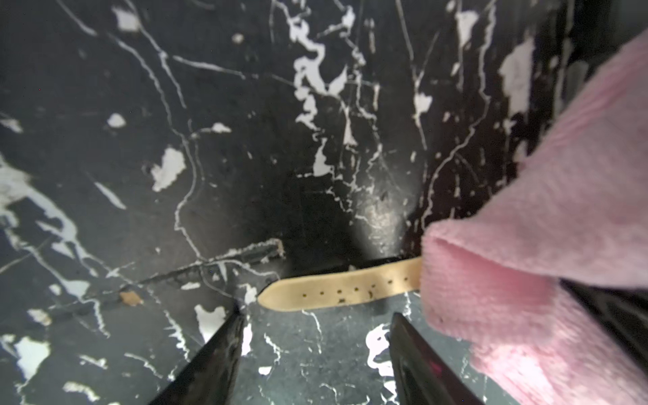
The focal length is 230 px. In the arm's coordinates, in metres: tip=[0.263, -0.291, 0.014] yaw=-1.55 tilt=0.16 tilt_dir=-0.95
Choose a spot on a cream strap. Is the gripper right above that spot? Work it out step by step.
Cream strap: pixel (363, 286)
Spot straight below the gripper: (318, 323)
Offset right in the image ≈ 0.018 m
Offset up in the image ≈ 0.018 m
Image right, in the arm's axes = (cos(yaw), sin(yaw)) = (cos(-1.55), sin(-1.55)) = (0.021, -1.000)
Image up, in the arm's axes = (-sin(yaw), cos(yaw)) = (1.000, 0.021)
Move = offset right × image right + offset up × image up = 0.018 × (0.021, -1.000) + 0.018 × (1.000, 0.021) = (0.018, -0.018) m
Target = tip + move = (0.263, -0.291) + (0.018, -0.018) = (0.281, -0.309) m
Length of the move = √(0.018² + (-0.018)²) = 0.025 m
Lined up (within 0.02 m)? 0.025 ≥ 0.02, so no
